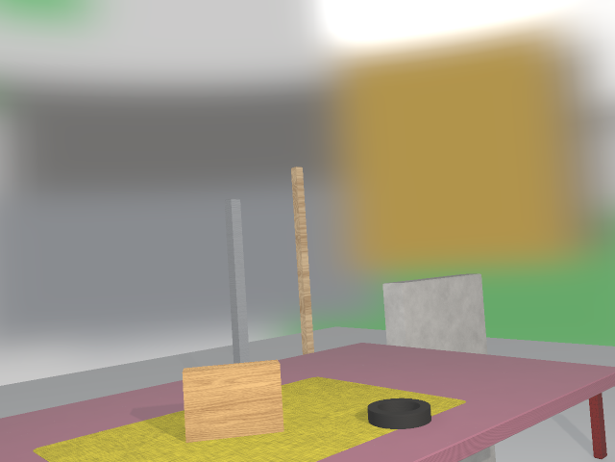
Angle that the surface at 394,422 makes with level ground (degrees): 90
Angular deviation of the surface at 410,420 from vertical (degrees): 0
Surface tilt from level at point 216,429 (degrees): 90
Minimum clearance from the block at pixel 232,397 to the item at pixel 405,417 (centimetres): 15
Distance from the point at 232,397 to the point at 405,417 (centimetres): 29
